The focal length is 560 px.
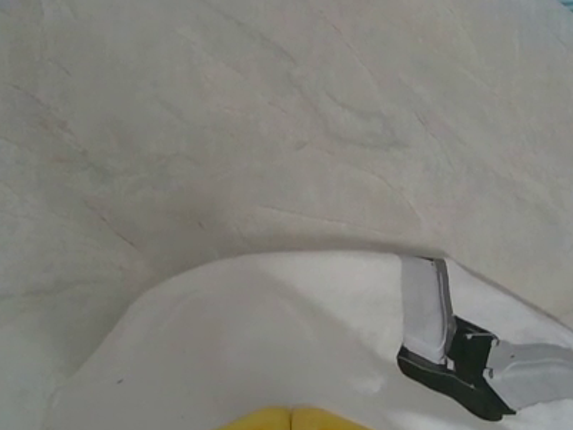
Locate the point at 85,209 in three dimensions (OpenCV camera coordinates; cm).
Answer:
(-11.0, -0.3, 30.7)

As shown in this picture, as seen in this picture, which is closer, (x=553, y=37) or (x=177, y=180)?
(x=177, y=180)

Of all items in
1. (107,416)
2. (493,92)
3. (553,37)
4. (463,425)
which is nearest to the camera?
(107,416)

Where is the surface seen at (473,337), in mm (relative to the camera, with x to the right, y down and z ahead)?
(121, 79, 359)

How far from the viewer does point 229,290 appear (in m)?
0.304

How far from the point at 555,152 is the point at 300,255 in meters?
0.261

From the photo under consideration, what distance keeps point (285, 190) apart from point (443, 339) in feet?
0.448

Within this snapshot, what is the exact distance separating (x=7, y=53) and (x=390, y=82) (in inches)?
10.01

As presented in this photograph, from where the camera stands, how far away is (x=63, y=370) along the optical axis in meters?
0.280

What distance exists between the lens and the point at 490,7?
482 mm

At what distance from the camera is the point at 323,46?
40.1cm

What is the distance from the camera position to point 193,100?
0.350 metres

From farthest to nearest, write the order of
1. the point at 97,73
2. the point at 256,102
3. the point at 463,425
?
the point at 256,102 → the point at 97,73 → the point at 463,425

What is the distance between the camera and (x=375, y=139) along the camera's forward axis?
39.6 centimetres

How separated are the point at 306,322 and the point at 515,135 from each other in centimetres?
25.3

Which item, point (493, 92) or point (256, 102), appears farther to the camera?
point (493, 92)

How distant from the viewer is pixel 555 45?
502mm

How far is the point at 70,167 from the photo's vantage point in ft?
1.017

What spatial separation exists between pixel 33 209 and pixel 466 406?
0.882 feet

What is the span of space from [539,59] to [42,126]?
40.6 cm

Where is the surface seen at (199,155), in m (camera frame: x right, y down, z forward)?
(-0.053, -0.036, 0.342)

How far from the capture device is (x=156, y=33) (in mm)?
353

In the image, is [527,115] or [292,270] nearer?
[292,270]
